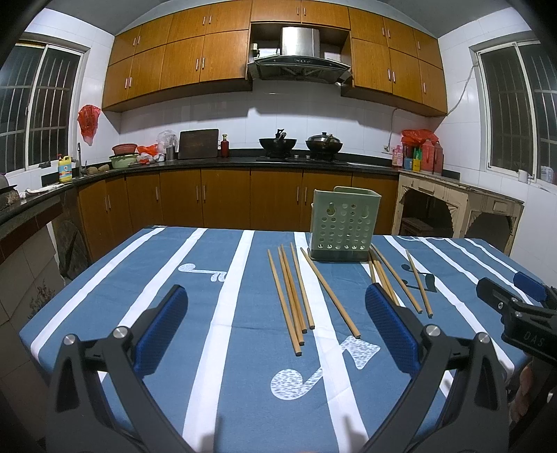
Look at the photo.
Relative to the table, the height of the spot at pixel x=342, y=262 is 0 mm.
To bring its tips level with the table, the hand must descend 130 mm.
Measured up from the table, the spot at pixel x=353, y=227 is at 75 mm.
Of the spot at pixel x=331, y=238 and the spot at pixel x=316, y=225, the spot at pixel x=316, y=225 is higher.
